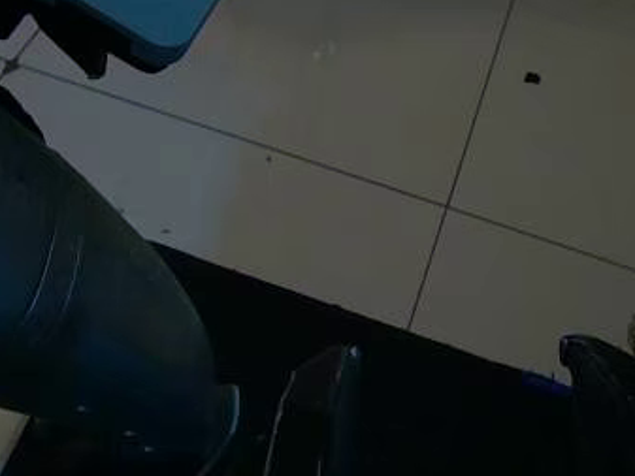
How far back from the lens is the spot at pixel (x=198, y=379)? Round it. 33 centimetres.
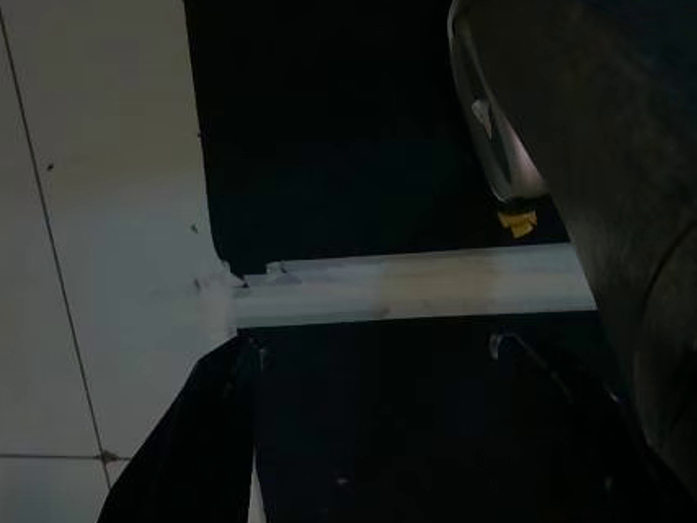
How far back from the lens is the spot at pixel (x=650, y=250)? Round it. 9 centimetres.
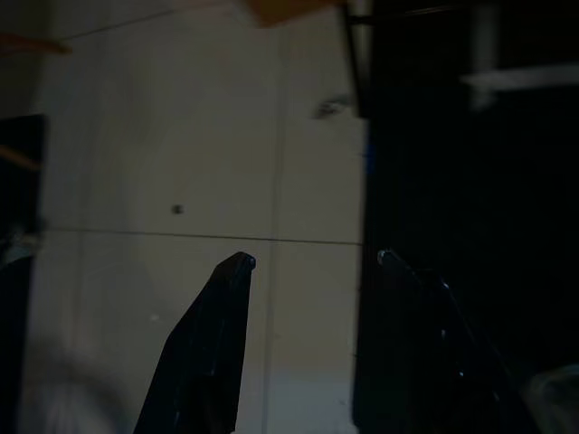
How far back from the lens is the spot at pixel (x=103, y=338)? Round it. 78 centimetres.
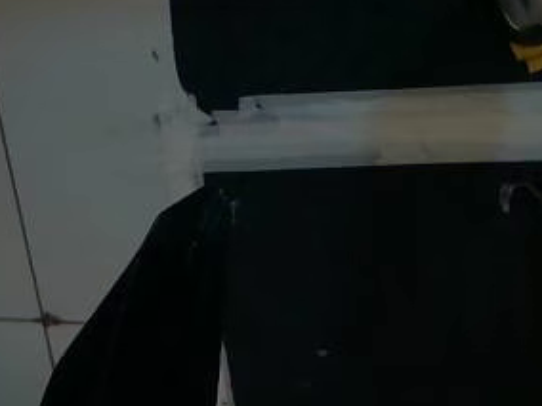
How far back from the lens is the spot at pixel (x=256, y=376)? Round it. 65 centimetres.
